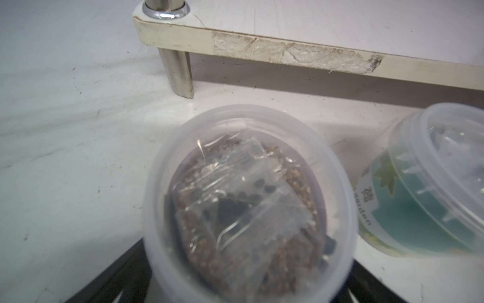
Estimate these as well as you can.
distance left right from fingers to the corner leg at (175, 59)? Answer in a sentence.
The left-right offset of the corner leg at (175, 59) with respect to the end effector is 4.9 centimetres to the left.
How much does the wrist need to advance for the fingertips to be even with the corner leg at (175, 59)? Answer in a sentence.
The remaining forward travel before the fingers are even with the corner leg at (175, 59) is 8.7 centimetres.
